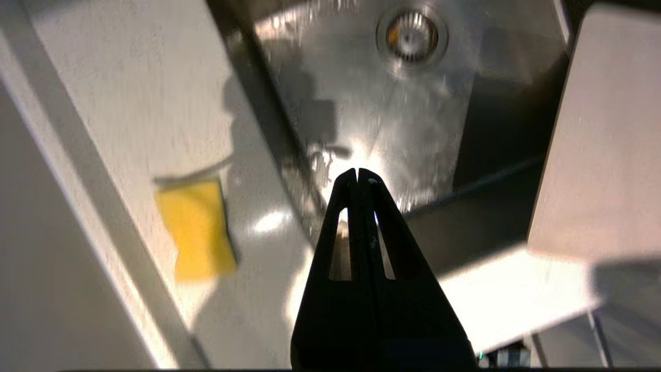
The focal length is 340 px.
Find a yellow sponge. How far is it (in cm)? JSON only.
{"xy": [199, 228], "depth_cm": 33.2}
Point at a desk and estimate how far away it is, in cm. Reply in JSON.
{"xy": [129, 93], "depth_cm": 31.9}
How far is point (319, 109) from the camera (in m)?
0.523
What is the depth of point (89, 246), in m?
0.290
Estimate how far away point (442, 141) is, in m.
0.548
